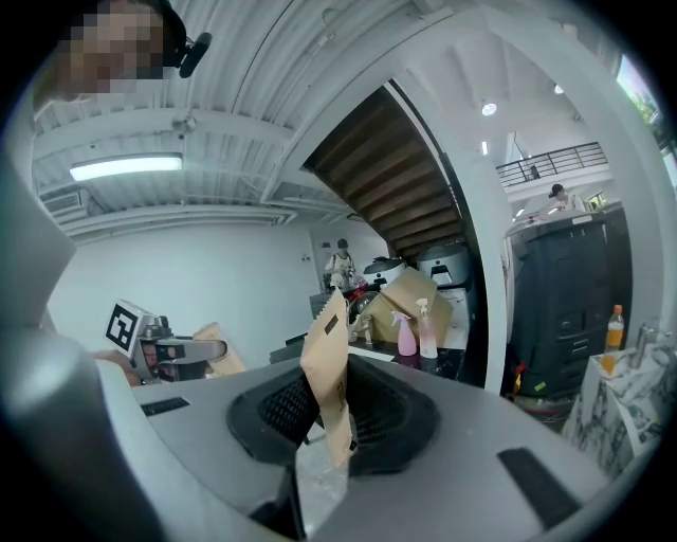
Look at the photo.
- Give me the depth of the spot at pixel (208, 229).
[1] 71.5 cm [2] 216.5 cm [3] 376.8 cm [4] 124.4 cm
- [2] 216.5 cm
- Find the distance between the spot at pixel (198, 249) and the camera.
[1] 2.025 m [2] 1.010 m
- [1] 2.025 m
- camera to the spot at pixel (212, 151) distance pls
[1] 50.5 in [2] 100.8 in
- [1] 50.5 in
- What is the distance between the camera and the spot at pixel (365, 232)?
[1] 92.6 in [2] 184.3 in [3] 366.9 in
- [2] 184.3 in
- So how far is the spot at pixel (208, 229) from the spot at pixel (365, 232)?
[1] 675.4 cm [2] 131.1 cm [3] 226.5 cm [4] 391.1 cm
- [4] 391.1 cm
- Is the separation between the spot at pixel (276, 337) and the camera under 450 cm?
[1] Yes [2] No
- [1] Yes
